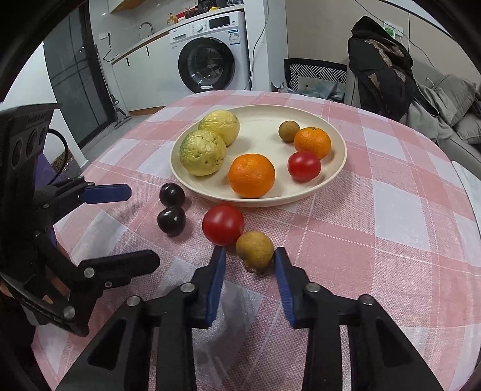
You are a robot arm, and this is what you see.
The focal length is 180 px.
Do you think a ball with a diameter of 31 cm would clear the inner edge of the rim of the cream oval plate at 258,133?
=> no
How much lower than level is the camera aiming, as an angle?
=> 47°
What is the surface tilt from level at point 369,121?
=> 0°
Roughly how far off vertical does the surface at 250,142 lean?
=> 88°
